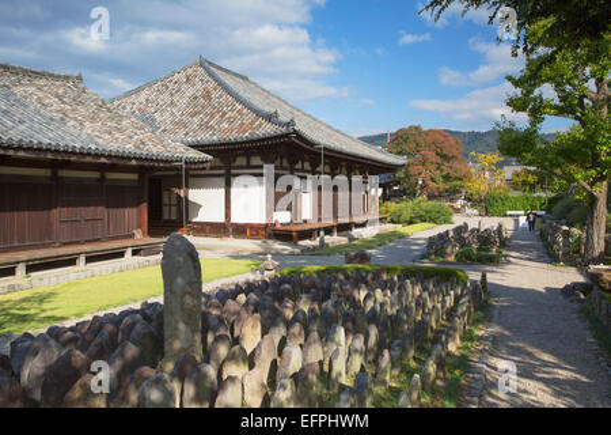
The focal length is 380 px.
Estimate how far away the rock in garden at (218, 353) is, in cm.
383.8
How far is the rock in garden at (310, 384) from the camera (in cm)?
333.0
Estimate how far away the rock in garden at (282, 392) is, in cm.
308.8
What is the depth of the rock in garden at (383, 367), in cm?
389.6
